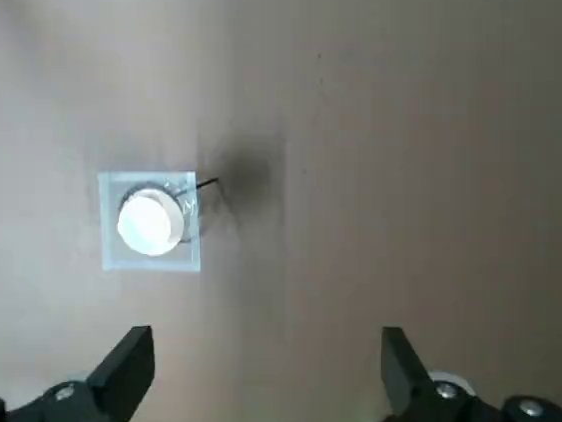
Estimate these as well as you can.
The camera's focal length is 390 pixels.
What is the depth gap between the gripper fingertips and the off-white round disc seen at (152, 218), along the approach direction only? A rough figure will do. Approximately 308 millimetres
